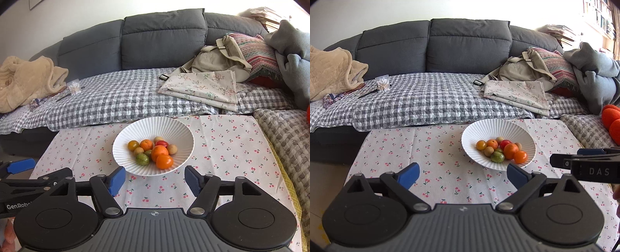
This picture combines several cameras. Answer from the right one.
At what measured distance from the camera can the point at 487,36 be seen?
0.838m

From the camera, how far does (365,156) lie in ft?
1.204

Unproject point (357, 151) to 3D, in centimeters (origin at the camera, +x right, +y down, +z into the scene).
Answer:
(-49.0, 9.9, 53.1)

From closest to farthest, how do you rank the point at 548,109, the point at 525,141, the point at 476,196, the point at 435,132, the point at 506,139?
1. the point at 476,196
2. the point at 525,141
3. the point at 506,139
4. the point at 435,132
5. the point at 548,109

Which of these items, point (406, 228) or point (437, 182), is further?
point (437, 182)

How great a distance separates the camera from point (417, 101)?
0.525 metres

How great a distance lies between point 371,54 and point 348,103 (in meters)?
0.501

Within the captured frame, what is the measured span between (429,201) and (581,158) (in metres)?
0.290

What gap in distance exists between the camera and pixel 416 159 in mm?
381

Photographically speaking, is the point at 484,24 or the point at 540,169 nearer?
the point at 540,169

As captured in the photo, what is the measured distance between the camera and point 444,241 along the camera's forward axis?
1.57 inches

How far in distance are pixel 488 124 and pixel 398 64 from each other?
77.8 centimetres

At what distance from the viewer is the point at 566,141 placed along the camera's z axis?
17.44 inches

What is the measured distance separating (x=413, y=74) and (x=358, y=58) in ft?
1.696

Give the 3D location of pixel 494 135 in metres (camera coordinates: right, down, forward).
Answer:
(0.101, 0.016, 0.451)

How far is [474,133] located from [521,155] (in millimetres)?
162

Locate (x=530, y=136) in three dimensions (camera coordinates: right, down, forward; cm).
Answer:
(20.5, 2.0, 40.8)

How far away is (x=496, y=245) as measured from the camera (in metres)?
0.037

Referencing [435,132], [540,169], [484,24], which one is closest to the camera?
[540,169]

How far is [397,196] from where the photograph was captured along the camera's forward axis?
66mm

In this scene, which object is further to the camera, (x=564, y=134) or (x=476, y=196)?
(x=564, y=134)

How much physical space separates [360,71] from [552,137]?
1.146 metres

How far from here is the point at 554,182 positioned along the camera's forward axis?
0.252 ft
